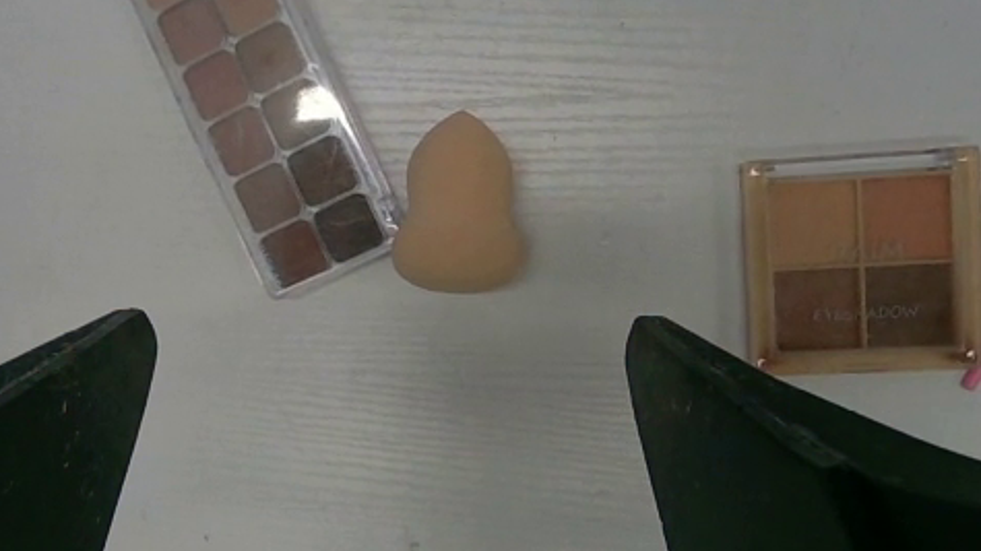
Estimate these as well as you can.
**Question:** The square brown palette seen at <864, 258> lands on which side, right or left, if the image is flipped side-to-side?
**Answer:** left

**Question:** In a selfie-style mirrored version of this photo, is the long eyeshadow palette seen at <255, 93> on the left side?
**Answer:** no

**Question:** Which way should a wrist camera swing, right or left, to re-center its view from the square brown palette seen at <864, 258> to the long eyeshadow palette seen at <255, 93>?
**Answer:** left

